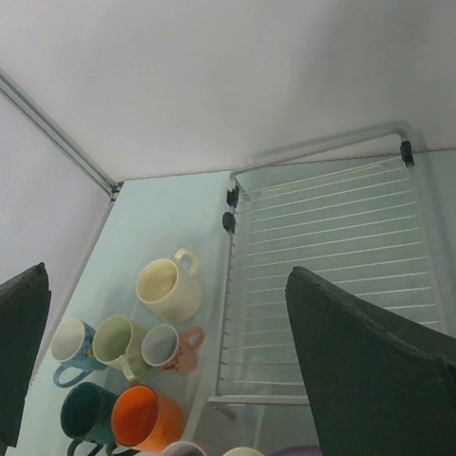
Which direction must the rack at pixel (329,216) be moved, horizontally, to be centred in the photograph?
left
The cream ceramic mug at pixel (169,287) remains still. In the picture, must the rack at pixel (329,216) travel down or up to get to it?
down
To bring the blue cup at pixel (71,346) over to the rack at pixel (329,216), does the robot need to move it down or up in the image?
up
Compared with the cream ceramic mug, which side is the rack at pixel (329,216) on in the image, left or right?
right
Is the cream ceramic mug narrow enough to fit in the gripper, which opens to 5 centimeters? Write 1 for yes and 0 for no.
0
